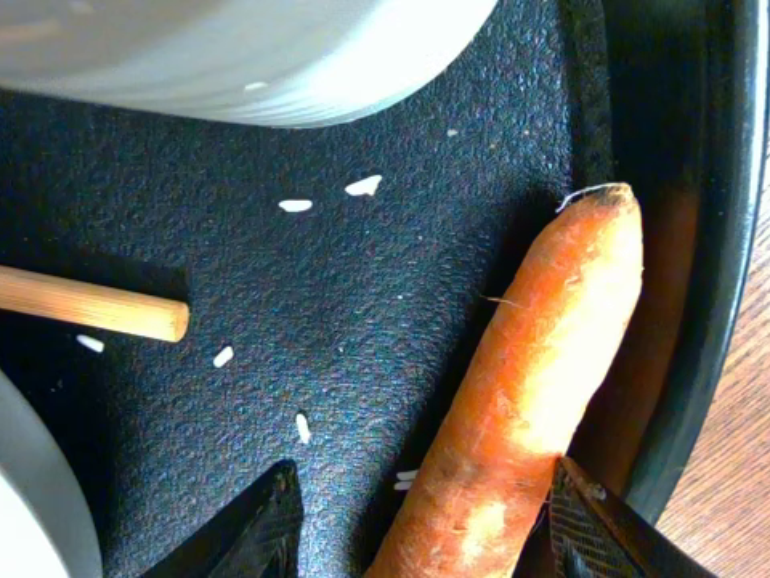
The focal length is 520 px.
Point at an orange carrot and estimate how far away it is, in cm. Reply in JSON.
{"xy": [531, 378], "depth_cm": 9.0}
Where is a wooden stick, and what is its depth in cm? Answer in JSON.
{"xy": [44, 297], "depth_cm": 10.1}
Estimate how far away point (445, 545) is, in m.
0.098
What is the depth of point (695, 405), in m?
0.095
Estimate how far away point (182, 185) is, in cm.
9.6
